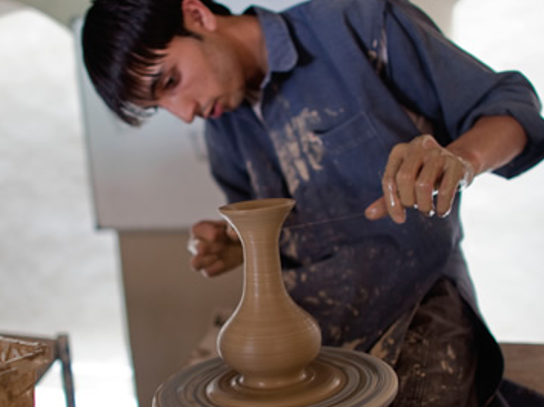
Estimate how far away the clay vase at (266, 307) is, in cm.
98.9
